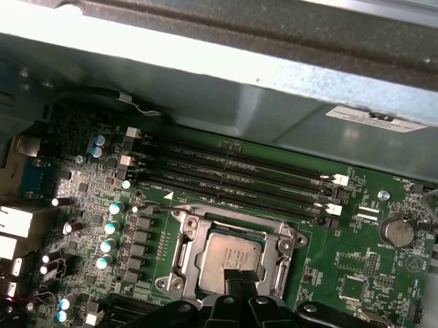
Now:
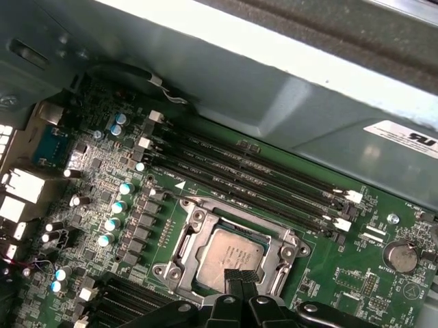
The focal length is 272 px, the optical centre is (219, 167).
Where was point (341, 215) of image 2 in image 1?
[332, 200]
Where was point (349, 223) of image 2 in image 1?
[340, 207]
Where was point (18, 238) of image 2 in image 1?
[16, 274]
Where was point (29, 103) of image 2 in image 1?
[4, 140]
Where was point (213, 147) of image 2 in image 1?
[196, 154]
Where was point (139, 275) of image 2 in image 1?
[143, 292]
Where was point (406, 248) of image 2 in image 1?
[400, 222]
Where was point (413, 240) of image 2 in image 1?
[406, 213]
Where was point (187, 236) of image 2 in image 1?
[184, 245]
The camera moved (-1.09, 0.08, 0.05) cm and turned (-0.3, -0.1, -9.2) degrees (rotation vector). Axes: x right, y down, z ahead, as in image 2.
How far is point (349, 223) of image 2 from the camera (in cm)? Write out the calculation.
Same point in image 1: (340, 207)
Lens distortion: small
With the camera's turn undone = (340, 207) rotated by (0.3, 0.1, 9.2) degrees = (333, 224)
Shift in x = 333 - 349 = -16 px
Pixels from centre = 333 - 219 = 114 px
Depth = (focal length * move right - pixels from centre * move ahead) / shift = (272 * (-1.09) - 114 * 0.05) / (-16) = (-296.48 - 5.7) / (-16) = -302.18 / (-16) = 18.9 cm
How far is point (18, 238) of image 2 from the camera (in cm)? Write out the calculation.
Same point in image 1: (16, 274)
Lens distortion: small
With the camera's turn undone = (16, 274) rotated by (0.3, 0.1, 9.2) degrees = (3, 239)
Shift in x = 3 - 18 = -15 px
Pixels from centre = 3 - 219 = -216 px
Depth = (focal length * move right - pixels from centre * move ahead) / shift = (272 * (-1.09) - (-216) * 0.05) / (-15) = (-296.48 - (-10.8)) / (-15) = -285.68 / (-15) = 19.0 cm
